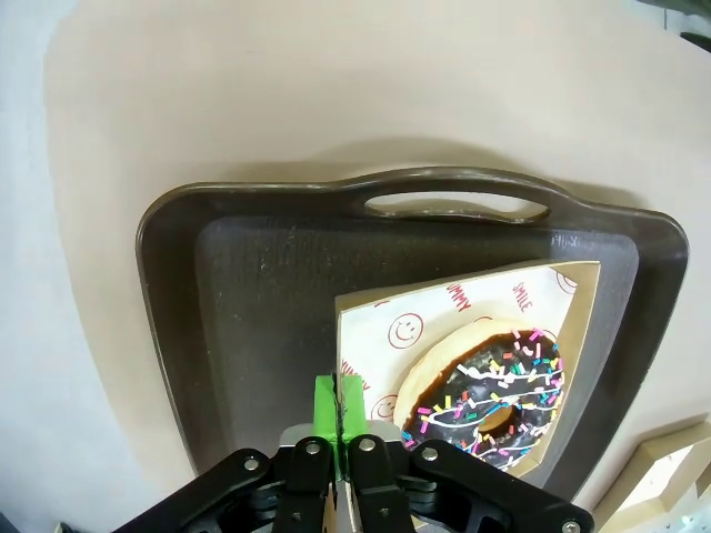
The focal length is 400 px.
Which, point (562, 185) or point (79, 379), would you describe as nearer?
point (562, 185)

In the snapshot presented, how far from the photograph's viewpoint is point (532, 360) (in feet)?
0.547

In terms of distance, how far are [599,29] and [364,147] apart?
0.147m

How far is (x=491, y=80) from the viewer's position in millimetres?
169

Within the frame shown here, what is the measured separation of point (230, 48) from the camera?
0.521ft

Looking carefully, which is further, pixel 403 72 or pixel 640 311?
pixel 640 311

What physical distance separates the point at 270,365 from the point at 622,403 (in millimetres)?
236

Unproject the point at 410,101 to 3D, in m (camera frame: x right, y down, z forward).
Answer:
(0.029, -0.080, 0.174)

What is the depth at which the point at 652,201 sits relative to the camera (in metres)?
0.195

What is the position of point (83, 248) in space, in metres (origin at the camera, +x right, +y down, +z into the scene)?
(-0.150, -0.015, 0.195)

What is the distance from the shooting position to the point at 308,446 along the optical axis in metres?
0.099

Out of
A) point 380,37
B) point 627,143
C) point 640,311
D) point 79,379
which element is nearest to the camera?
point 380,37

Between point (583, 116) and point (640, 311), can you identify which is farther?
point (640, 311)

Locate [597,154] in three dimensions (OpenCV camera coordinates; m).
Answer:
(0.136, -0.065, 0.184)

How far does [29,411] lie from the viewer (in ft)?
0.827

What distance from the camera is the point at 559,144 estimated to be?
0.599 ft

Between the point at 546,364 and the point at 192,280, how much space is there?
18.1 centimetres

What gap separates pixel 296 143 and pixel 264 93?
1.10 inches

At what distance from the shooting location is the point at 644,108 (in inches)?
6.79

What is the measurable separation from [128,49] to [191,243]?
105 mm

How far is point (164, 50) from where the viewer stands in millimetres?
157

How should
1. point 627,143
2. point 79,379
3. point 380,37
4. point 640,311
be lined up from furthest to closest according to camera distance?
point 79,379, point 640,311, point 627,143, point 380,37

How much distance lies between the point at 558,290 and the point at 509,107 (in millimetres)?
93
